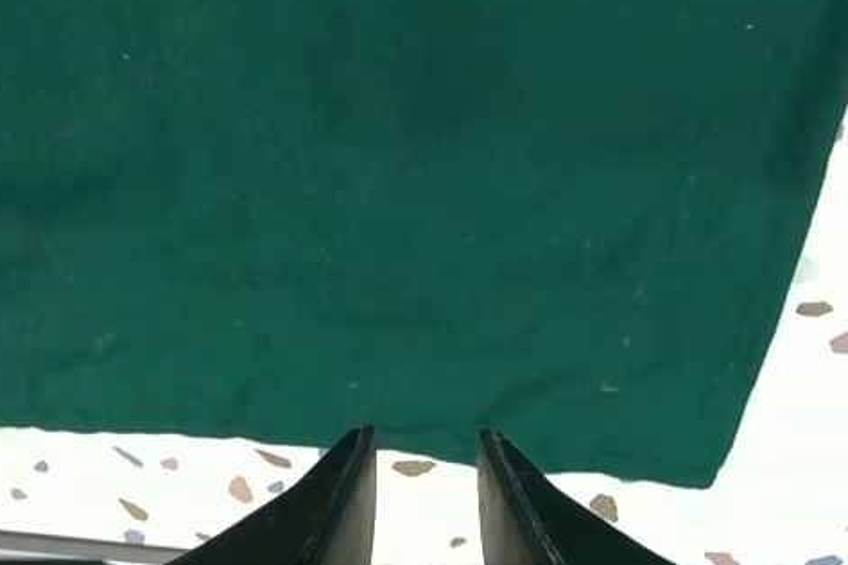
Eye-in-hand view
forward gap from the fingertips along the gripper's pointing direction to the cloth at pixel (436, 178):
89 mm
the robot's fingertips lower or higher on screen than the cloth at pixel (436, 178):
lower
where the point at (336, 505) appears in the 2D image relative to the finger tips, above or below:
below
